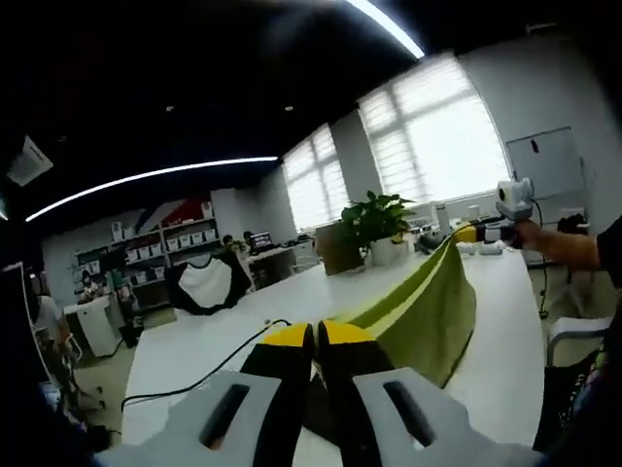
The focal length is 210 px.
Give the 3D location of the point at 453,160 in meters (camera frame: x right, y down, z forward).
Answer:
(1.558, -0.818, 1.878)

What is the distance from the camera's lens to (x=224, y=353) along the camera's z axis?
44.9 cm

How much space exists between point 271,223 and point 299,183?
1.670m

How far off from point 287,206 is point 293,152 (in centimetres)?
125.8

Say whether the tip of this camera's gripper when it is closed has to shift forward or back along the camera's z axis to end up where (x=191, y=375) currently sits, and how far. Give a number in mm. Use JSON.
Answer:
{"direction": "forward", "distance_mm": 216}

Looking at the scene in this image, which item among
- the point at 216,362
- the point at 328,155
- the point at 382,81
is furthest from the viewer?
the point at 328,155

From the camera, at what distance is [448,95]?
1.643 meters

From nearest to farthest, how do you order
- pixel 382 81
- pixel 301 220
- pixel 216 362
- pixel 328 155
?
pixel 216 362 → pixel 382 81 → pixel 328 155 → pixel 301 220

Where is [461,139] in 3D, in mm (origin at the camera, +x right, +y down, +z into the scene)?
(1619, -1035, 1725)

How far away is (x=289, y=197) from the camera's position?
14.810ft

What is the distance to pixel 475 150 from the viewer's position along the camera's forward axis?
1.626 metres

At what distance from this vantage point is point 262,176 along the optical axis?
206.77 inches

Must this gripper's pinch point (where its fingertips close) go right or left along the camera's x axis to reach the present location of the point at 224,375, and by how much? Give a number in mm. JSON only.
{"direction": "left", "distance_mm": 31}

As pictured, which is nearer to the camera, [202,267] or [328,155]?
[202,267]

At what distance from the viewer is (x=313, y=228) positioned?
4084 millimetres

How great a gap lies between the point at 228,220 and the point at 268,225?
1.109 metres

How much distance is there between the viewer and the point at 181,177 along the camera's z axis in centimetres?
383.7

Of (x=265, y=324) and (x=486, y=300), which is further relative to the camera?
(x=265, y=324)

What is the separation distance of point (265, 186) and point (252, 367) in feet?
17.999

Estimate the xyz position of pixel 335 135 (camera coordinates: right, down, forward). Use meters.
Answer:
(0.289, -1.563, 3.094)

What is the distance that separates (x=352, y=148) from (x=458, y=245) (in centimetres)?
257.5

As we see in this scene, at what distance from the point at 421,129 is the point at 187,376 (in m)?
2.860

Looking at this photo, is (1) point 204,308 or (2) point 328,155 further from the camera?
(2) point 328,155

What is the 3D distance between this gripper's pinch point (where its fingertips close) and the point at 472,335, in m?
0.373

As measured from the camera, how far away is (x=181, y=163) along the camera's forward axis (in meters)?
2.927

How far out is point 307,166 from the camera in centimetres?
385.0

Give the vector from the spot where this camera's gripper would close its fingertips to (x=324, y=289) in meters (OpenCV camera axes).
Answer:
(0.028, 0.199, 0.730)
